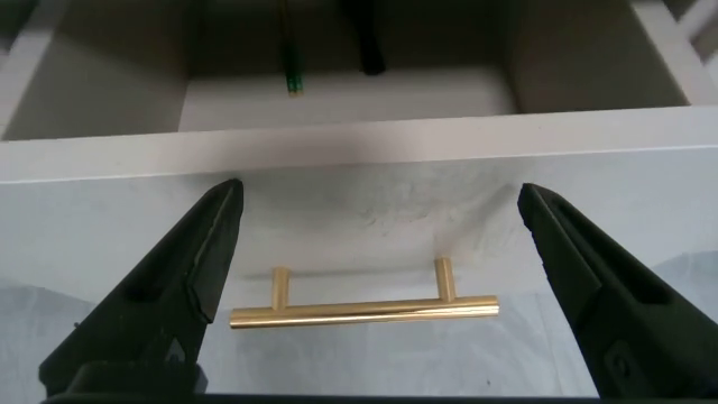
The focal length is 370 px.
- Estimate depth: the spot at (223,382). (in cm) Reply in plain English.
- The depth is 58.4 cm.
- Tell me the distance from the viewpoint to the spot at (332,338). (in cm) Reply in plain English.
- Close to 54.7 cm.
- Is the spot at (219,377) more than 130 cm from where the picture was taken? (yes/no)
- No
- So how far away from us is the spot at (324,370) in this picture? (in cm) Reply in plain English.
- It's roughly 53.4 cm from the lens.
- Measure the straight-line distance from the spot at (222,377) to the spot at (237,345). (in cm) Reply in plain English.
- Around 5.2 cm, point to point.
